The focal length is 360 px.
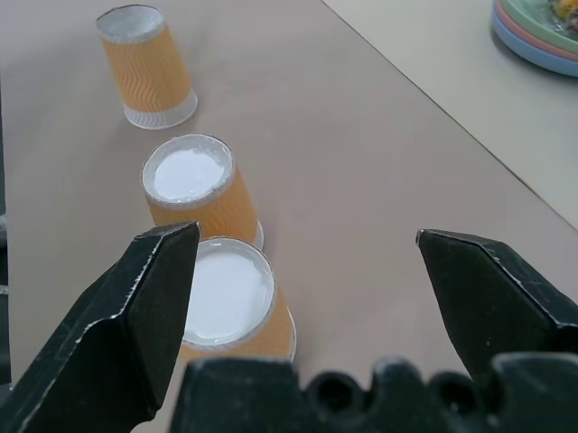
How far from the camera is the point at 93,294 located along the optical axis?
0.062 metres

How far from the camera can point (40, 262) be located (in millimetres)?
260

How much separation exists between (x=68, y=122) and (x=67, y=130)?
12 millimetres

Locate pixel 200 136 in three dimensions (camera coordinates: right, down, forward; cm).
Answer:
(-4.9, -4.7, 21.0)

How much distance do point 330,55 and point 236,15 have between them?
150mm

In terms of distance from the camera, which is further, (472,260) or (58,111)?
(58,111)

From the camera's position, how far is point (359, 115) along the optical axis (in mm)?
352

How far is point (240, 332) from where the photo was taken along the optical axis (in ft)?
0.476

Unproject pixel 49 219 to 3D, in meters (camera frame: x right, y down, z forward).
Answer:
(-0.187, 0.003, 0.281)

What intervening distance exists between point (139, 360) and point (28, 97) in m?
0.420

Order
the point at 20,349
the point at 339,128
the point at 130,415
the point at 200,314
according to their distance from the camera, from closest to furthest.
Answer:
the point at 130,415 < the point at 200,314 < the point at 20,349 < the point at 339,128

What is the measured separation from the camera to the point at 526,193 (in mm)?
295

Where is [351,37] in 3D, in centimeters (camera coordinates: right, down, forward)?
(8.2, -21.9, 43.7)

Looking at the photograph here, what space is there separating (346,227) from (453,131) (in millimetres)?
158

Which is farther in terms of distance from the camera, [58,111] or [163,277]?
[58,111]

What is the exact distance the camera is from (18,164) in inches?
12.38

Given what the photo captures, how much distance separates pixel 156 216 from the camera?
19.7 cm

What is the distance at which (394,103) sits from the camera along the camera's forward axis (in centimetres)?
36.4

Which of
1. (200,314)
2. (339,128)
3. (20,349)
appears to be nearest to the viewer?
(200,314)

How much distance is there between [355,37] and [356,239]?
29.2 cm

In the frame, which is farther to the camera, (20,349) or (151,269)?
(20,349)

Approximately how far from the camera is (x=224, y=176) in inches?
7.74

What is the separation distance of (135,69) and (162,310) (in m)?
0.270
